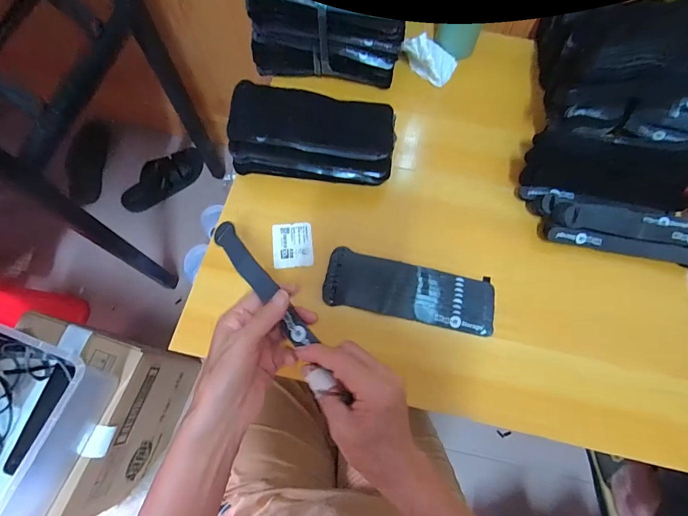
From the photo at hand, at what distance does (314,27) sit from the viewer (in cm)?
46.3

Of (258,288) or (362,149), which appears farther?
(362,149)

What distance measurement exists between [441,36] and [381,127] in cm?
23.7

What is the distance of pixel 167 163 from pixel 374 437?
103.1 cm

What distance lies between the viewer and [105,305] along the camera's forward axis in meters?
0.939

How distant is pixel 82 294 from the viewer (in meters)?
0.937

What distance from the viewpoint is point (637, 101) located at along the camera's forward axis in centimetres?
45.9

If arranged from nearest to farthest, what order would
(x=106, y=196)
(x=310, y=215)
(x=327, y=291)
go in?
(x=327, y=291), (x=310, y=215), (x=106, y=196)

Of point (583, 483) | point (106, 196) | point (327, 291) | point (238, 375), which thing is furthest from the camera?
point (106, 196)

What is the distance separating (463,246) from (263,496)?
0.402 meters

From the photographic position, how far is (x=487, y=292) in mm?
430

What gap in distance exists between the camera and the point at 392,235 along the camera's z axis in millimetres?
471

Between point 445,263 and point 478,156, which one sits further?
point 478,156

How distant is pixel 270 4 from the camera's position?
454mm

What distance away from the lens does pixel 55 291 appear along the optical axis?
0.905 metres

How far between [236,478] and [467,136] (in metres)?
0.571

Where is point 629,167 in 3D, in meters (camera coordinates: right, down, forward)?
(0.361, -0.114, 0.450)

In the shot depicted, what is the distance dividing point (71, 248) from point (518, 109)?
1.105 m

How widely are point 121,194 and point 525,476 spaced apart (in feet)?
4.130

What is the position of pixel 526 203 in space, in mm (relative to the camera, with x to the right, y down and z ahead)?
(243, -73, 473)

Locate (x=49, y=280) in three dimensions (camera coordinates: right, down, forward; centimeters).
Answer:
(-77.3, 6.0, 93.4)

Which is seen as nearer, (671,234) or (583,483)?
(671,234)

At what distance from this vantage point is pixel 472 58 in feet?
1.843
